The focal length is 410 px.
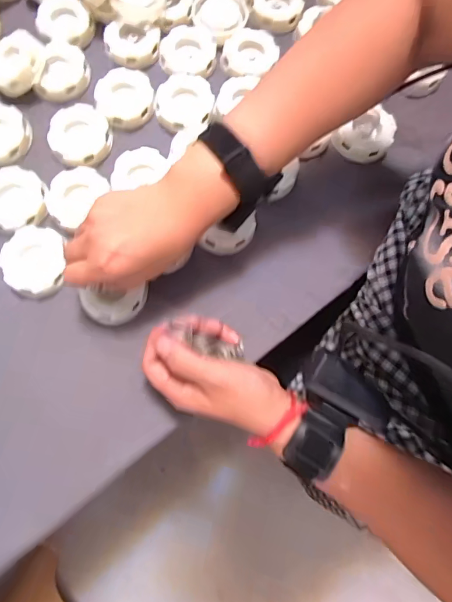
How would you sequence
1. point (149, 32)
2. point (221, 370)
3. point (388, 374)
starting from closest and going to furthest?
point (221, 370), point (388, 374), point (149, 32)

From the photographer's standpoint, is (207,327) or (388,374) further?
(388,374)

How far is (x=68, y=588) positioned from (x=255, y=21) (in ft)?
3.493

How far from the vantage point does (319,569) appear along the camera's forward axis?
107.9 cm

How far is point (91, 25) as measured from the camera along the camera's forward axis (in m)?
0.413

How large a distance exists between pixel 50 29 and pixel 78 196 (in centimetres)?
20.7

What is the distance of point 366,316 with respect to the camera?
393 mm

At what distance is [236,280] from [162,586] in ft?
2.814

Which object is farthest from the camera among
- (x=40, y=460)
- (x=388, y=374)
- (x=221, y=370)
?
(x=40, y=460)

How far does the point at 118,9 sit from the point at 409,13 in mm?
307

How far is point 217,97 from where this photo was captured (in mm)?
424

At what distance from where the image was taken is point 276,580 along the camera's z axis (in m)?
1.034

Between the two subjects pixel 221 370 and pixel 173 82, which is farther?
pixel 173 82

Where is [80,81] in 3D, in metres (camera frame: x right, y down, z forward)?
(-0.157, -0.238, 0.407)

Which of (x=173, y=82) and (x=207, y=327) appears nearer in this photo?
(x=207, y=327)

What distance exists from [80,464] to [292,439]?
1.005 ft

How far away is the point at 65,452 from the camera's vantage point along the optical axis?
51.5 centimetres

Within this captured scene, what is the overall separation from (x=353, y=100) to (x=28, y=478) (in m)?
0.502

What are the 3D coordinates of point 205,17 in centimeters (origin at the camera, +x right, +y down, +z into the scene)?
(-2.3, -32.0, 42.8)

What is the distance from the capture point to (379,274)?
0.404 m

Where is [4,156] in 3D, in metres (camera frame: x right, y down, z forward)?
(-0.224, -0.148, 0.382)

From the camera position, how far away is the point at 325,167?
0.436m

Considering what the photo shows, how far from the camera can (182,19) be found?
440mm
